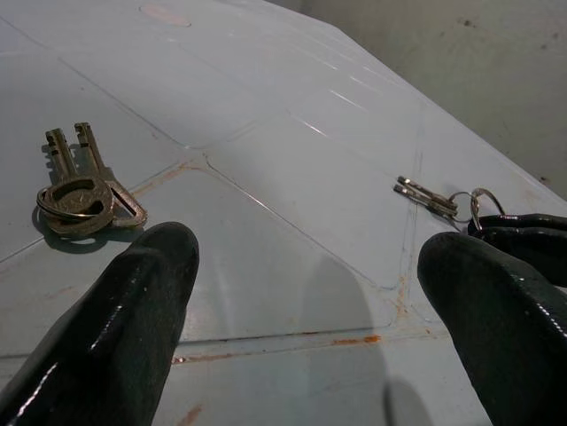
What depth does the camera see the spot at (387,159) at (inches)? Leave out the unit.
10.3
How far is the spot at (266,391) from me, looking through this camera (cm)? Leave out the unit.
9.3
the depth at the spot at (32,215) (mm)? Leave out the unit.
109
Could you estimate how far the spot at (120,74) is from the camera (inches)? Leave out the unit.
8.2
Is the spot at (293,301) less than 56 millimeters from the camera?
No.
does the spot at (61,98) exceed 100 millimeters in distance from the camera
Yes.
